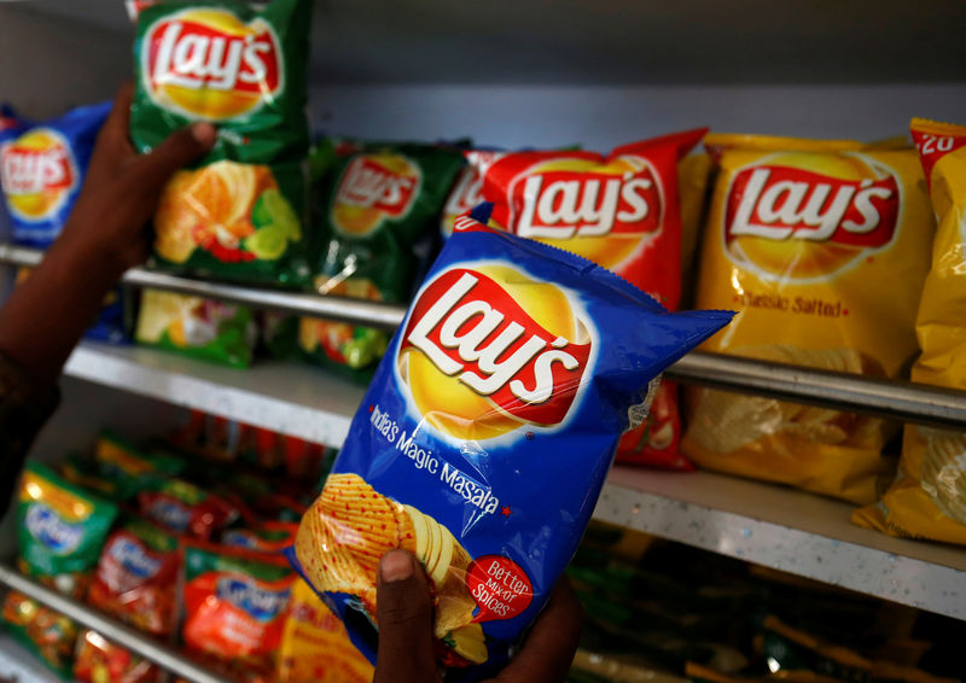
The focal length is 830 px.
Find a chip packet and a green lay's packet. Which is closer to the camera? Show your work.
Chip packet: at (809, 301), depth ≈ 53.2 cm
Green lay's packet: at (373, 240), depth ≈ 72.5 cm
Compare the depths: 53.2 < 72.5
Closer: chip packet
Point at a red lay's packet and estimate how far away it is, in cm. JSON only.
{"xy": [607, 235], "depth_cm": 54.9}
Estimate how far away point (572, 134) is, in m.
0.826
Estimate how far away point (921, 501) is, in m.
0.469
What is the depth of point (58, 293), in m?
0.617
